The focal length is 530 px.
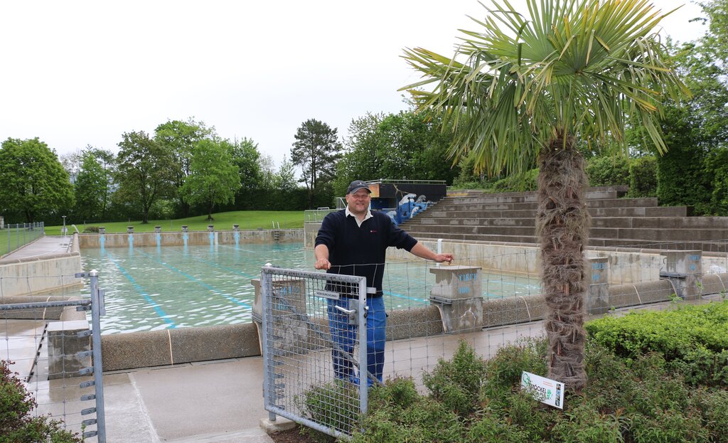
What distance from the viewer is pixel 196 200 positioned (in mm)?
69938

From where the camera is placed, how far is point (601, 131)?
3734 mm

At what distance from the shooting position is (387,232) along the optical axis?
4754mm

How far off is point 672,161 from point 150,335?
19.3 m

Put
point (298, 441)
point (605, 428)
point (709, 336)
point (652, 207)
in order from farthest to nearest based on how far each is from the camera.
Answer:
point (652, 207) → point (709, 336) → point (298, 441) → point (605, 428)

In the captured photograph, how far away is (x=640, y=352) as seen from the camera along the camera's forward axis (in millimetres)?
5078

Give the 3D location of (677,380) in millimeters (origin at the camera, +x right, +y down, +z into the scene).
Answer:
(2429, 1233, 4125)

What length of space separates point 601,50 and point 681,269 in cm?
787

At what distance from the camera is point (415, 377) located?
5.57 meters

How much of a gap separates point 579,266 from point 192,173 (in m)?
70.3

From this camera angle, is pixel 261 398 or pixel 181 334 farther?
pixel 181 334

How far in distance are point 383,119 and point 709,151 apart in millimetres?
42682

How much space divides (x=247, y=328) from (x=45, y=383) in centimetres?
216

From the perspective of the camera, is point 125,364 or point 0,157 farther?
point 0,157

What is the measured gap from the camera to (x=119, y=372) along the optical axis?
5852 millimetres

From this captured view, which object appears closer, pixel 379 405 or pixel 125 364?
pixel 379 405

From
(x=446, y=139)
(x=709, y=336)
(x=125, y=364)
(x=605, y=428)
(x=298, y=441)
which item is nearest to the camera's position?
(x=605, y=428)

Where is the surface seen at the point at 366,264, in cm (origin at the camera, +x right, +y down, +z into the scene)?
(2, 37, 457)

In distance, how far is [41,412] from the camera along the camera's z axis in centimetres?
467

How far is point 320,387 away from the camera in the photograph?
4148mm

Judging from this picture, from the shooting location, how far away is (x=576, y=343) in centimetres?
396

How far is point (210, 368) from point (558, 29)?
487 centimetres

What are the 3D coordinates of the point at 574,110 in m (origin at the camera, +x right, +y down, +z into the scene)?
(1.56, -0.82, 3.96)
